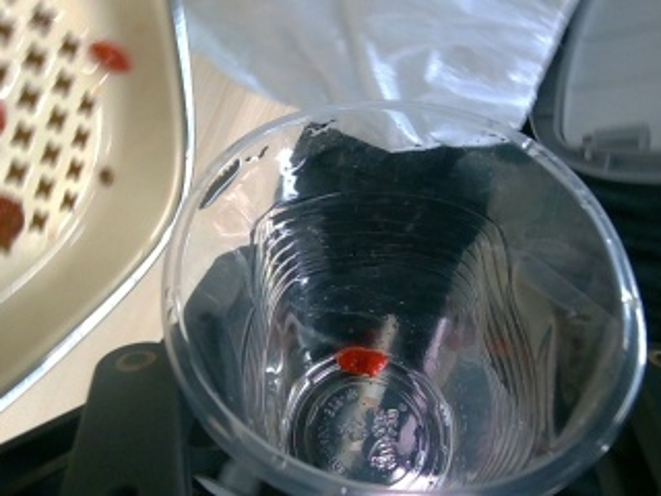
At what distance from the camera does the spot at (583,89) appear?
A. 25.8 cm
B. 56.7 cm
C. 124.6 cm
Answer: A.
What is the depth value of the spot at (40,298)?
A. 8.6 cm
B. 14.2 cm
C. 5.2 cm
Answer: B.
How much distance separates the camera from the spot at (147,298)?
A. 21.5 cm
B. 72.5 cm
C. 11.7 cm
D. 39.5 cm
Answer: D.
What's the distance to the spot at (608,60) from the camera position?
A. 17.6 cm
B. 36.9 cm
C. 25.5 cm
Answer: C.
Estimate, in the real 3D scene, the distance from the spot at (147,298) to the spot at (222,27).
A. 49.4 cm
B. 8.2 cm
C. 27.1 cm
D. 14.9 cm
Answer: C.
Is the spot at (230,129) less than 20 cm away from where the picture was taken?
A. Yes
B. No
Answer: B.
